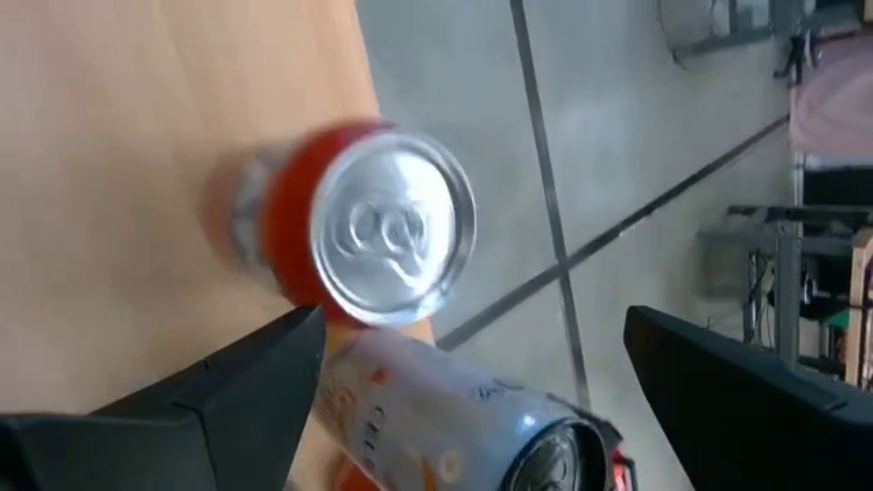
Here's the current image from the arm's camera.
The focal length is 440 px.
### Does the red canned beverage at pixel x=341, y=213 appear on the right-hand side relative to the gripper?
No

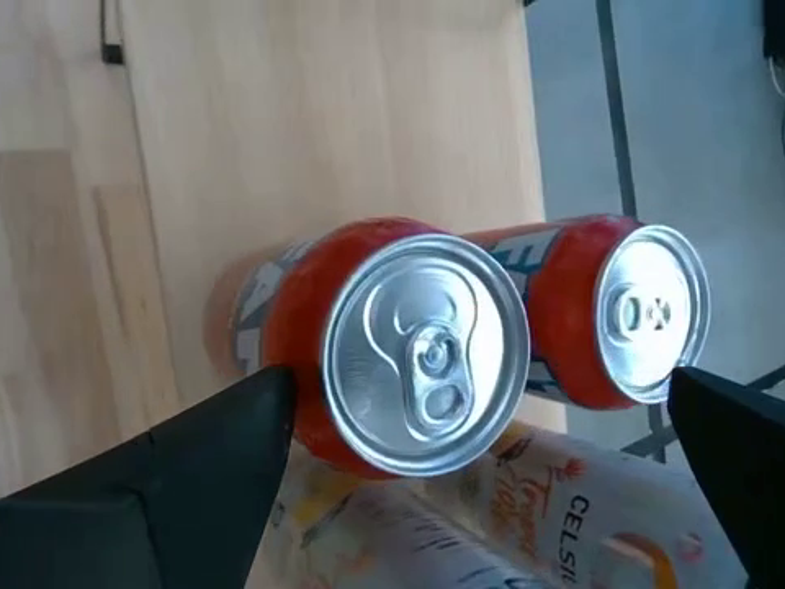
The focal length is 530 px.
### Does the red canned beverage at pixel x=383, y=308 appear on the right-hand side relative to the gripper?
No

